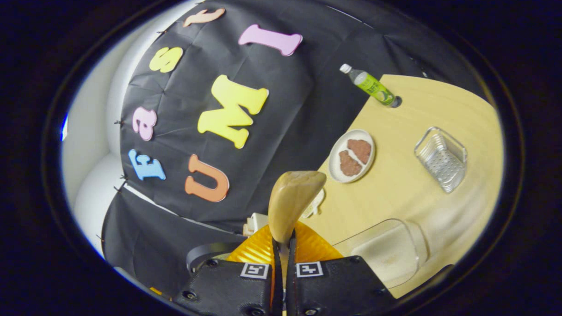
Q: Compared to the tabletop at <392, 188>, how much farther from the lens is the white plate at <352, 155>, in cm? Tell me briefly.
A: The white plate at <352, 155> is 17.9 cm farther back.
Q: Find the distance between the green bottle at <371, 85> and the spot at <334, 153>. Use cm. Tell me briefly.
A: Straight line: 33.0 cm.
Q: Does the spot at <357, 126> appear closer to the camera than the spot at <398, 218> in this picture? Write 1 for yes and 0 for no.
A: 0
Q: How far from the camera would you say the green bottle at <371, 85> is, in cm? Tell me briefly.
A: Estimated at 32.0 cm.
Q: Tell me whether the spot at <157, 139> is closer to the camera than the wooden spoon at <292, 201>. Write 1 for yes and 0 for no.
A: 0
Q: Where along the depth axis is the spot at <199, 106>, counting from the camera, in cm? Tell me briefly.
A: Close to 64.6 cm.
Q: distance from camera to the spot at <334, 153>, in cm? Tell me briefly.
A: Roughly 55.9 cm from the viewpoint.
